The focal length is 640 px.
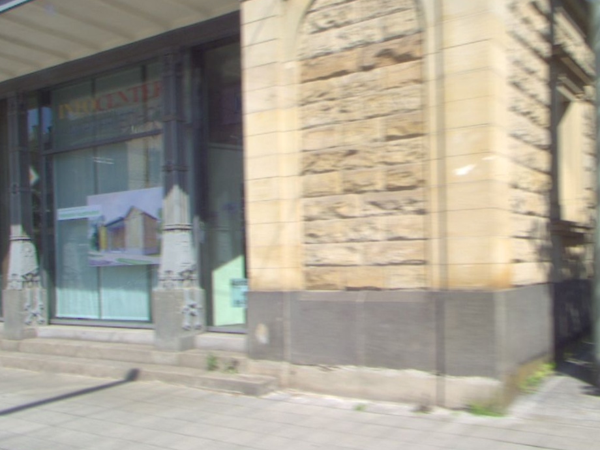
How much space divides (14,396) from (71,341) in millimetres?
1937

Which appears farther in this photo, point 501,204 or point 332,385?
point 501,204

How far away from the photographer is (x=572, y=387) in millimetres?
5947

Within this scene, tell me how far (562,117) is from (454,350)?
249cm

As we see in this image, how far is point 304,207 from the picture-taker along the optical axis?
22.6 feet

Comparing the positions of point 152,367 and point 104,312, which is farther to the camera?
point 104,312

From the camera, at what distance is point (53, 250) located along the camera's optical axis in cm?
1102

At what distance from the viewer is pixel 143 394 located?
274 inches

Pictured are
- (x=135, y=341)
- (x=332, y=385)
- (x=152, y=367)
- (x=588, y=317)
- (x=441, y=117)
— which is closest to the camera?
(x=441, y=117)

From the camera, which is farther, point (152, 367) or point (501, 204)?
point (152, 367)

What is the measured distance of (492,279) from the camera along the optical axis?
22.8 ft

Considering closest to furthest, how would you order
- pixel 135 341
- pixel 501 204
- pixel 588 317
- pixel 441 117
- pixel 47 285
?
pixel 441 117 → pixel 501 204 → pixel 135 341 → pixel 588 317 → pixel 47 285

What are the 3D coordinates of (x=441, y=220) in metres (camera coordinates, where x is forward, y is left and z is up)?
(5.91, -1.34, 0.05)

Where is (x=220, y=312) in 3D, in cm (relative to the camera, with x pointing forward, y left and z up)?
(741, 89, -97)

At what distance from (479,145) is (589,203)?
9165 mm

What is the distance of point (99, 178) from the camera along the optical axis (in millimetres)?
10115

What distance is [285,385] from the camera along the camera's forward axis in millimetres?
6863

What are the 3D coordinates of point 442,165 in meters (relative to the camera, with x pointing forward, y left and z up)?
(5.92, -1.34, 0.53)

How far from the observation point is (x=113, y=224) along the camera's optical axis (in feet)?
31.5

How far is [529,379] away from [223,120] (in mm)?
4347

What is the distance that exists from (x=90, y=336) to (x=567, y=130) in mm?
6911

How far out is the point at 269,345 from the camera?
7025 millimetres

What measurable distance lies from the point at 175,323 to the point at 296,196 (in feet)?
9.01
